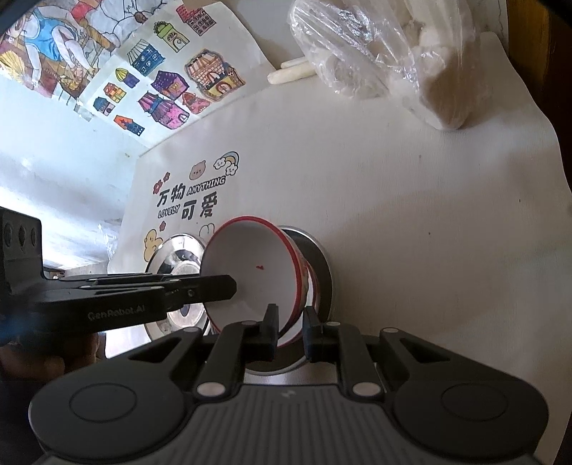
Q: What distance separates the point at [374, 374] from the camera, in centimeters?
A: Approximately 6.2 centimeters.
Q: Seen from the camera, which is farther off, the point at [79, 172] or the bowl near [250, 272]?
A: My answer is the point at [79, 172].
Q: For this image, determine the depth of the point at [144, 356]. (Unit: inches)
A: Around 2.7 inches.
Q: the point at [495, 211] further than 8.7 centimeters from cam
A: Yes
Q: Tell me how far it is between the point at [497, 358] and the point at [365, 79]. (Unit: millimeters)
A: Best guess: 306 millimeters.
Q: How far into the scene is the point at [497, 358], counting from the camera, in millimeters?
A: Roughly 148 millimeters.
